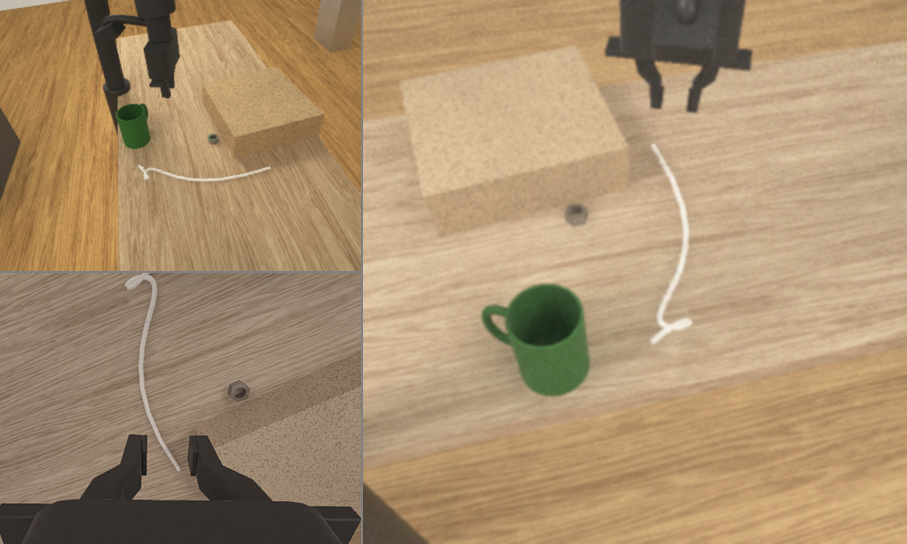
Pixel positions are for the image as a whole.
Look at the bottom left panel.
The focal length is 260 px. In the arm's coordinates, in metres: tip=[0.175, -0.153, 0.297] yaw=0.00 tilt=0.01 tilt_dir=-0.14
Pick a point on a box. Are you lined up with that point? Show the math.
Box: pixel (317, 437)
Where the gripper would land: (155, 346)
Error right in the image: about 0.203 m
Error up in the image: about -0.095 m
Image right, in the arm's axes = (cos(yaw), sin(yaw)) = (cos(0.00), sin(0.00)) = (1.000, 0.000)
Image up, in the arm's axes = (-sin(yaw), cos(yaw)) = (0.000, 1.000)
Move = error right * image right + error up * image up = 0.203 * (1.000, 0.000) + (-0.095) * (0.000, 1.000) = (0.203, -0.095) m
Target = tip + move = (0.175, -0.153) + (0.203, -0.095) = (0.378, -0.248) m
Distance to move = sqrt(0.203^2 + (-0.095)^2) = 0.224 m
Lined up (within 0.02 m)? 0.224 >= 0.02, so no
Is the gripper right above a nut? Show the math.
Nut: pixel (242, 394)
Where the gripper would land: (155, 346)
Error right in the image: about 0.125 m
Error up in the image: about -0.065 m
Image right, in the arm's axes = (cos(yaw), sin(yaw)) = (cos(0.00), sin(0.00)) = (1.000, 0.000)
Image up, in the arm's axes = (-sin(yaw), cos(yaw)) = (0.000, 1.000)
Move = error right * image right + error up * image up = 0.125 * (1.000, 0.000) + (-0.065) * (0.000, 1.000) = (0.125, -0.065) m
Target = tip + move = (0.175, -0.153) + (0.125, -0.065) = (0.300, -0.218) m
Distance to move = sqrt(0.125^2 + (-0.065)^2) = 0.141 m
Lined up (within 0.02 m)? 0.141 >= 0.02, so no
